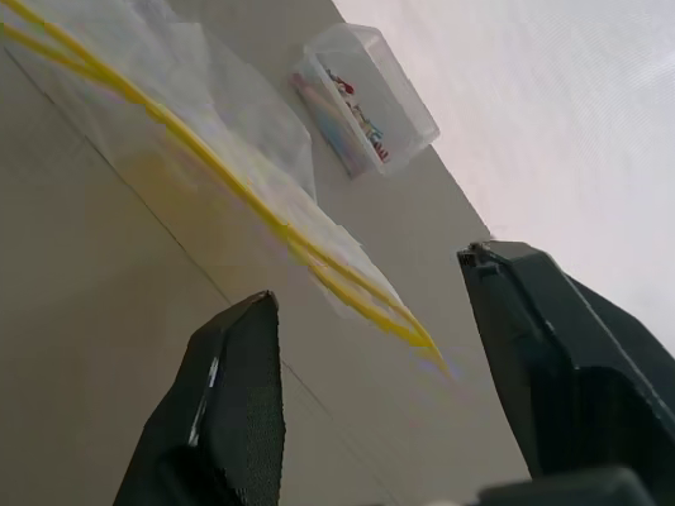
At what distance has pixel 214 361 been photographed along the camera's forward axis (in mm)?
74

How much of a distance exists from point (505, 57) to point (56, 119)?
611mm

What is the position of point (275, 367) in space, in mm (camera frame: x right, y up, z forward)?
(-12, -23, 100)

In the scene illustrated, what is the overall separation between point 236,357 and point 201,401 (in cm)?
1.1

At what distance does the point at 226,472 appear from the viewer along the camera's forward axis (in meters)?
0.067

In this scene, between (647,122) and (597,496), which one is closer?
(597,496)

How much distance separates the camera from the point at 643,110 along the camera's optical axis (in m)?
0.622

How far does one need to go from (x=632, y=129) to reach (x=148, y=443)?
0.713 meters

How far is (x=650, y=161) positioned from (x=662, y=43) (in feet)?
0.460

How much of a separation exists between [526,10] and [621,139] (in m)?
0.202

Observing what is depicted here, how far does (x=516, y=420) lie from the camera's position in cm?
7.6

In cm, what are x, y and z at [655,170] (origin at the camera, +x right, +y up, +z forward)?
(40.6, 10.6, 64.4)

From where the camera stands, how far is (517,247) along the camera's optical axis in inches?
3.35

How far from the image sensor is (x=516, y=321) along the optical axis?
70 mm

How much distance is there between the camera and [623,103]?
2.038 feet

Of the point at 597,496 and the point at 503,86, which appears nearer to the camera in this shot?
the point at 597,496

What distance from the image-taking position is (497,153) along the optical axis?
659 millimetres

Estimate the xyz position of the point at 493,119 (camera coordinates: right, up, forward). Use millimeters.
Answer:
(200, 172, 644)

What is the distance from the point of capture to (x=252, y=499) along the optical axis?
2.88 inches
